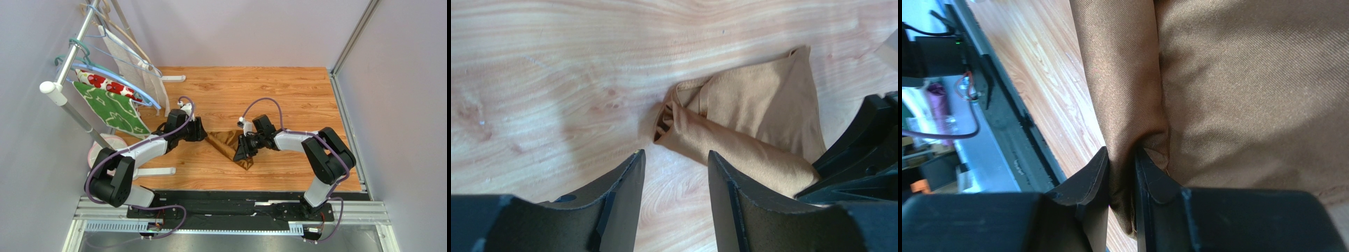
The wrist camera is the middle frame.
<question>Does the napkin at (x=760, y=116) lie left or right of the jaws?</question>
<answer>The napkin at (x=760, y=116)? right.</answer>
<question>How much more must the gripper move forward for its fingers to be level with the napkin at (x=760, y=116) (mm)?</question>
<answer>About 88 mm.</answer>
